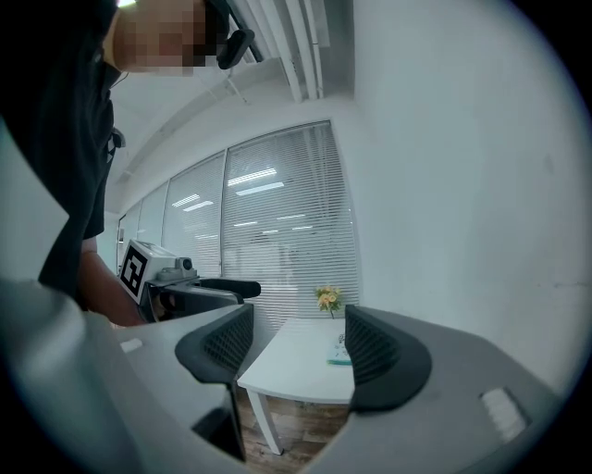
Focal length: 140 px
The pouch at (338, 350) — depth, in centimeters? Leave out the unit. 50.2
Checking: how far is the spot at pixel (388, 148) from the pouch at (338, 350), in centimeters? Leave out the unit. 139.4
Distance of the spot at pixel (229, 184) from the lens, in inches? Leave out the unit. 49.7
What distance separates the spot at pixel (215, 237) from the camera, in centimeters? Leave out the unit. 122.3
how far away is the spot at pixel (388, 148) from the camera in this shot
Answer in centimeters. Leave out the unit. 90.1
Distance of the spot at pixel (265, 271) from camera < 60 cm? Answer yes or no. No
